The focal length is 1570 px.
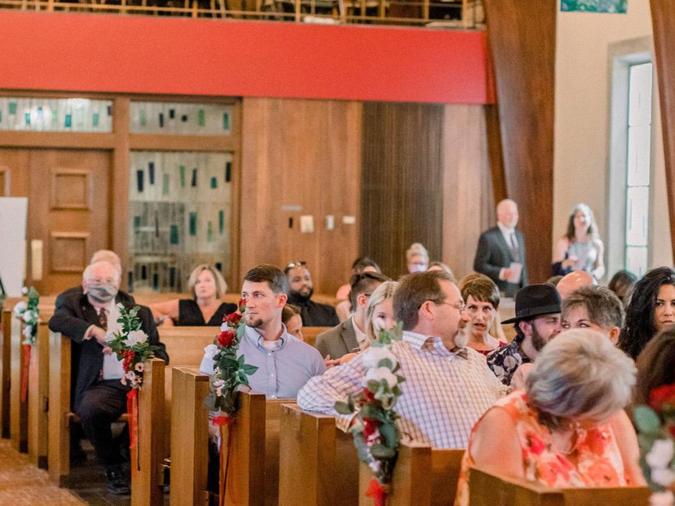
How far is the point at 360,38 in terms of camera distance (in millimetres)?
15094

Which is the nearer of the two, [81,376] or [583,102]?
[81,376]

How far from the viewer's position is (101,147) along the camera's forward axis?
48.5 ft

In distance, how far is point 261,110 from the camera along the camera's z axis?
48.9ft

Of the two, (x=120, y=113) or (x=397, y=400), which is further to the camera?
(x=120, y=113)

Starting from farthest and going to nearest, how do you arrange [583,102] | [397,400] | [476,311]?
[583,102] > [476,311] > [397,400]

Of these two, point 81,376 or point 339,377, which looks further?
point 81,376

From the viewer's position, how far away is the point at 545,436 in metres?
3.71

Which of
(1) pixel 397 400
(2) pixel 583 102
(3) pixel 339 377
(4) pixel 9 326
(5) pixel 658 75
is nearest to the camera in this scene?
(1) pixel 397 400

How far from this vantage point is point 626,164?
46.6 ft

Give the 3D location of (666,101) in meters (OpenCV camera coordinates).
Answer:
(2.49, -1.14, 12.10)

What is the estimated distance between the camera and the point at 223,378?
210 inches

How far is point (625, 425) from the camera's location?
3996mm

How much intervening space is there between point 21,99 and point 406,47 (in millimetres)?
3677

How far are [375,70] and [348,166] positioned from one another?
95cm

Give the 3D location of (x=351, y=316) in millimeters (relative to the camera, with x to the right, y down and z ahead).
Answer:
(62, 284, 7004)

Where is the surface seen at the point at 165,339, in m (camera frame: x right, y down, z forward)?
(-0.89, 0.45, 8.09)

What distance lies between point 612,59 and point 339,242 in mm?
3085

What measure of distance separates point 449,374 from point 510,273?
8.50 metres

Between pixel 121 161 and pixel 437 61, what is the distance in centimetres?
317

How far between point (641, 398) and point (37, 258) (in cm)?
1118

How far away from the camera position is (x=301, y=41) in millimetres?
14927

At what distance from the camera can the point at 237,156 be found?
15.0 m
